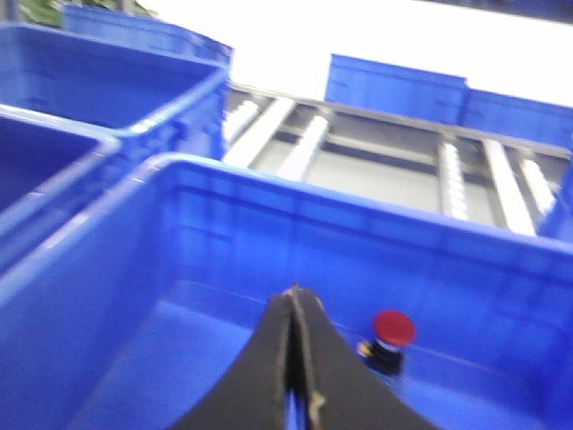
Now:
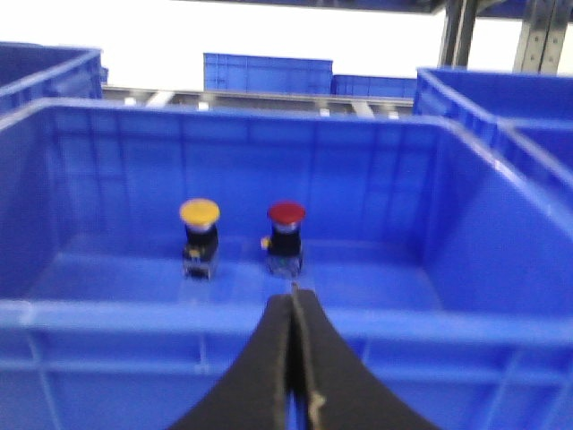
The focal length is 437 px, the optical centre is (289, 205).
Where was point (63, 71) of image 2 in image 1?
[192, 101]
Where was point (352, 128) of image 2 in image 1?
[489, 243]
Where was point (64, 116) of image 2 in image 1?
[187, 174]
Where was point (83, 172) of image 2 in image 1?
[195, 225]
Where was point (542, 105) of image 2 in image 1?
out of view
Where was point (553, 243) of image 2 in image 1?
out of view
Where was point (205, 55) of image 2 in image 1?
[333, 56]
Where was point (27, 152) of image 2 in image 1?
[147, 213]
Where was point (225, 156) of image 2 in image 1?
[337, 241]
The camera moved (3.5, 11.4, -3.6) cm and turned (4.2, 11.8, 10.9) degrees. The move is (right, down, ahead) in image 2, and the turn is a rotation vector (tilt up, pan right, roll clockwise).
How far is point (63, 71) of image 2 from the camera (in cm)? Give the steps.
Same point in image 1: (192, 101)
Lens distortion: small
With the camera's turn undone = (192, 101) rotated by (-4.2, -11.8, -10.9) degrees = (78, 158)
Parallax in y = 158 - 71 = 87 px
Pixels from centre = 158 - 205 = -47 px
Depth = (focal length * move down - pixels from centre * move ahead) / parallax = (437 * 11.4 - (-47) * (-3.6)) / 87 = (4981.8 - 169.2) / 87 = 4812.6 / 87 = 55.3 cm
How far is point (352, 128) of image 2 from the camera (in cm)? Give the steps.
Same point in image 1: (489, 243)
Lens distortion: small
With the camera's turn undone = (489, 243) rotated by (-4.2, -11.8, -10.9) degrees = (396, 244)
Parallax in y = 244 - 128 = 116 px
Pixels from centre = 244 - 205 = 39 px
Depth = (focal length * move down - pixels from centre * move ahead) / parallax = (437 * 11.4 - 39 * (-3.6)) / 116 = (4981.8 - (-140.4)) / 116 = 5122.2 / 116 = 44.2 cm
